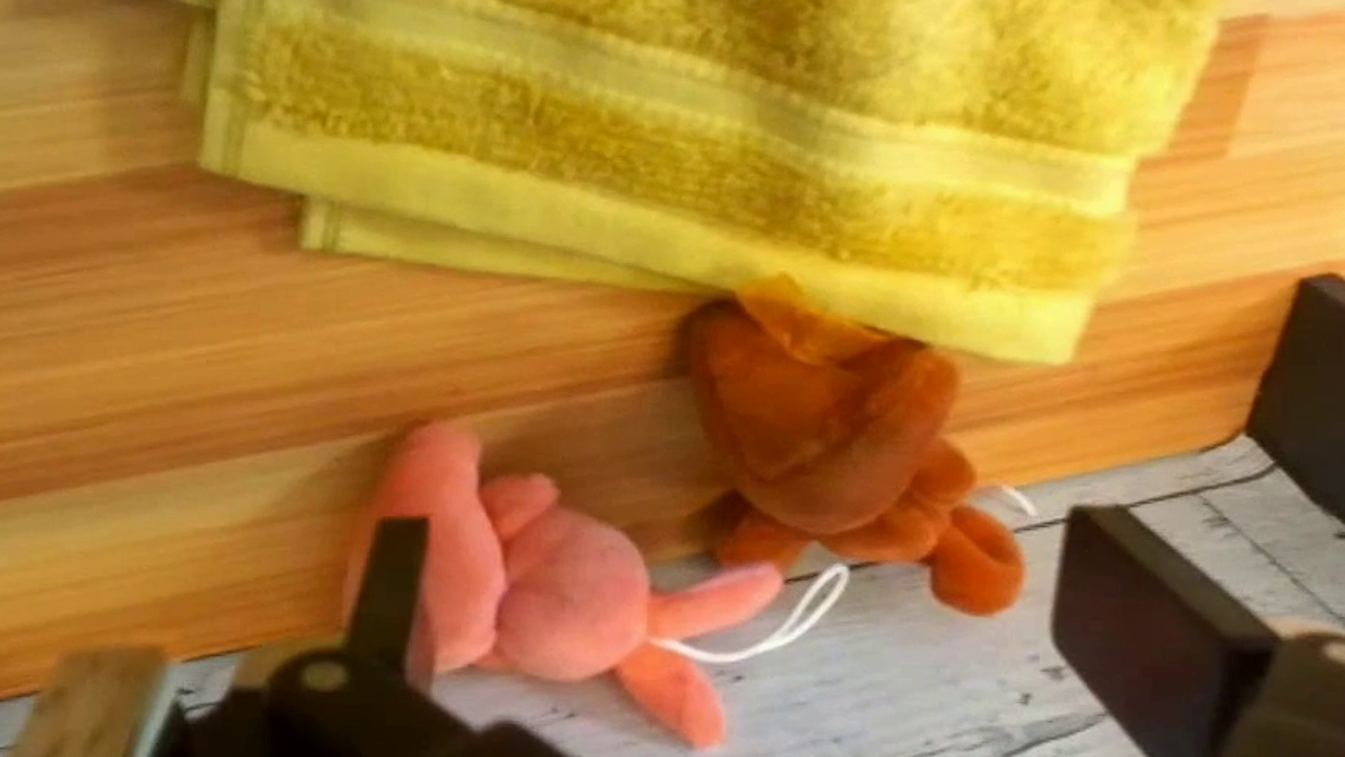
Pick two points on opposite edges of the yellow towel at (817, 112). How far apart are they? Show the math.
Real size ~ 16.0 cm
Edges: (203, 112), (1179, 112)
Size in the image = 1179 - 203 = 976 px
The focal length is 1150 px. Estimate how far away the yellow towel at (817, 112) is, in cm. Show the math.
Depth = focal length * real size / size in the image = 1150 * 16.0 / 976 = 18.9 cm
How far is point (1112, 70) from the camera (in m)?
0.19
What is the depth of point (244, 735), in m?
0.11
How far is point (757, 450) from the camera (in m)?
0.22
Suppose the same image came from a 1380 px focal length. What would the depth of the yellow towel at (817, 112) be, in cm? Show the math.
Depth = focal length * real size / size in the image = 1380 * 16.0 / 976 = 22.6 cm
